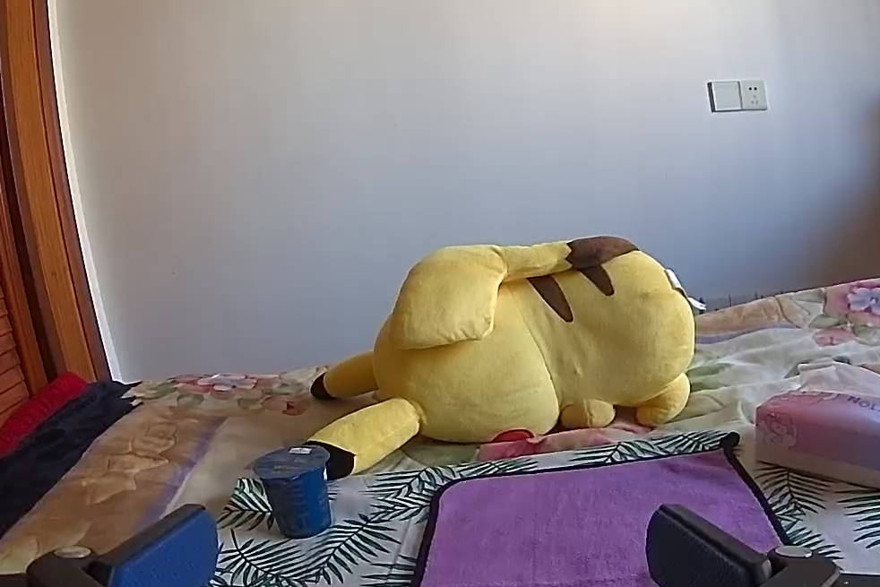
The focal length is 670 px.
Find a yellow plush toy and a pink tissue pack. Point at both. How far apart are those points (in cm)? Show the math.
Yellow plush toy: at (497, 339), depth: about 75.2 cm
Pink tissue pack: at (860, 440), depth: about 49.4 cm
Gap in the image plane: about 31.4 cm
Depth gap = 75.2 - 49.4 = 25.8 cm
Distance = sqrt(gap in the image plane^2 + depth gap^2) = sqrt(31.4^2 + 25.8^2) = 40.6 cm
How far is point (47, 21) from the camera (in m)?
1.61
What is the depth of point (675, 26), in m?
1.58
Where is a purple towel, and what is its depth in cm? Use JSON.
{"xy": [537, 557], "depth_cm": 49.1}
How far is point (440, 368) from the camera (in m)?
0.74
